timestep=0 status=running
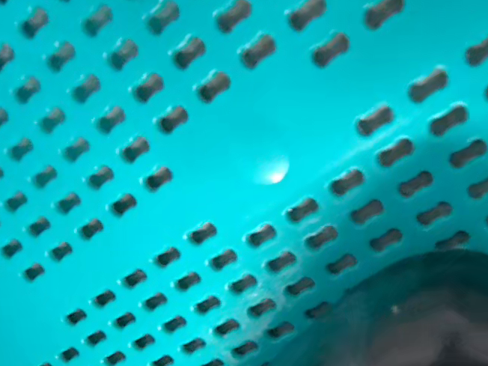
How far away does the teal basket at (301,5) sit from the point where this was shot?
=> 4.7 inches
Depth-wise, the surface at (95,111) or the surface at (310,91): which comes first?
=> The surface at (310,91)
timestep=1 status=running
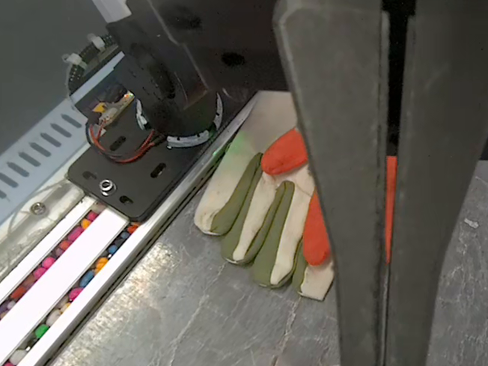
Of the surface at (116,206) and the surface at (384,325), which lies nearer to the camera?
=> The surface at (384,325)
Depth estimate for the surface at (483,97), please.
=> 3.4 inches
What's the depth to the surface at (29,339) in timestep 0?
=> 8.1 inches
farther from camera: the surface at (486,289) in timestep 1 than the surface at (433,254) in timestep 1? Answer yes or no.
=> Yes
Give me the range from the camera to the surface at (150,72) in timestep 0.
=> 5.6 inches
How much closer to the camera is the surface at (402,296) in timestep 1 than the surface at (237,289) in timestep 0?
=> 2.8 inches
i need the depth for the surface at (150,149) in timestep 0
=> 6.0 inches
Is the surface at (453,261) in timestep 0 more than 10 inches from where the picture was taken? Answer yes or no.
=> No
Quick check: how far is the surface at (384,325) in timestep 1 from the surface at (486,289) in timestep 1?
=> 16.2 inches
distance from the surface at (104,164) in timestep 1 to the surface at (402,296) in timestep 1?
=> 16.4 inches
